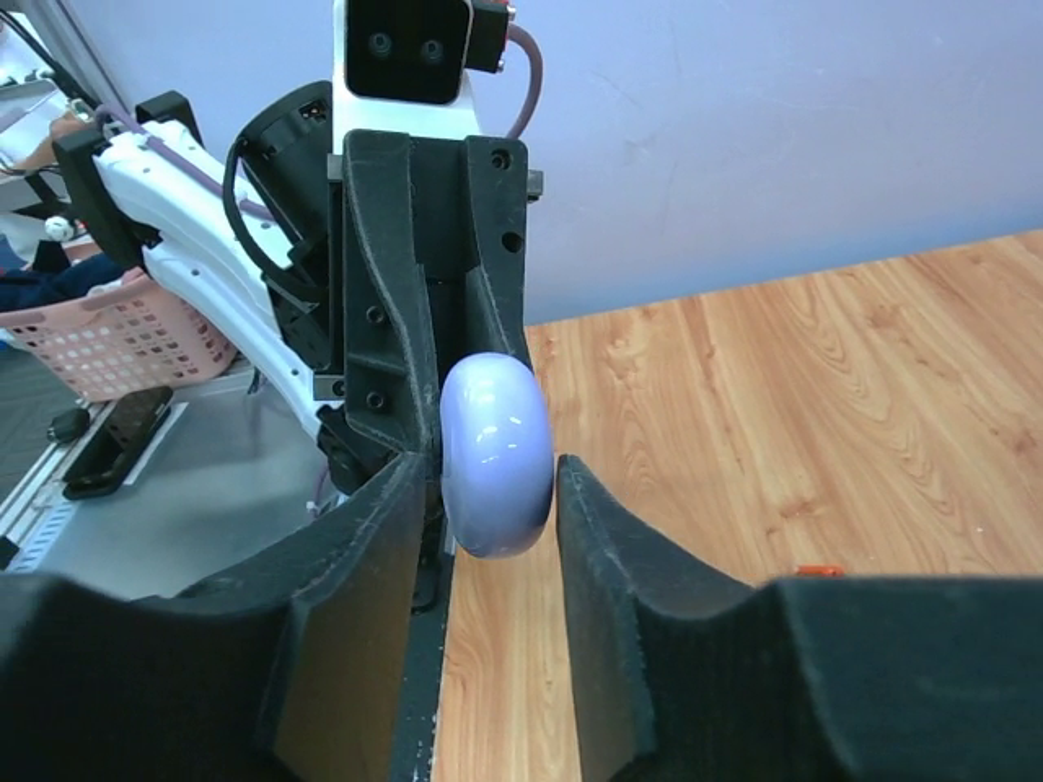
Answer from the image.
How far does the purple earbud extend at its longest, in mm?
45

For a 53 millimetres opening, is the purple earbud narrow enough?
Yep

